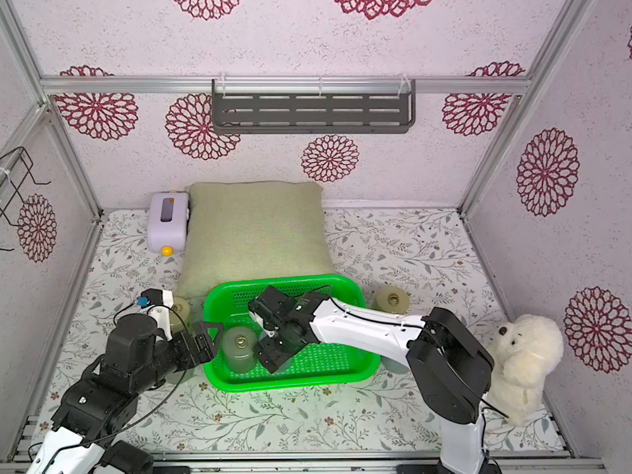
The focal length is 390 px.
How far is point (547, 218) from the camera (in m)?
0.94
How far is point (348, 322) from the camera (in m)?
0.59
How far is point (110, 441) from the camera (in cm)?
51.9
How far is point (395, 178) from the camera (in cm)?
120.8
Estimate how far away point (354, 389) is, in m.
0.88
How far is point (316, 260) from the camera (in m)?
0.98
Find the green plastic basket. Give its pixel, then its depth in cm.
(225, 301), 93.8 cm
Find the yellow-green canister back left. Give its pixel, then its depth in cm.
(181, 309), 90.6 cm
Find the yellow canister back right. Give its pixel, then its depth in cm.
(392, 299), 92.2 cm
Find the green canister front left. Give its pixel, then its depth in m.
(238, 344), 0.848 m
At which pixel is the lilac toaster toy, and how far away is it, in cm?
(169, 213), 109.8 cm
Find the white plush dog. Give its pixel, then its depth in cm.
(527, 346), 74.0 cm
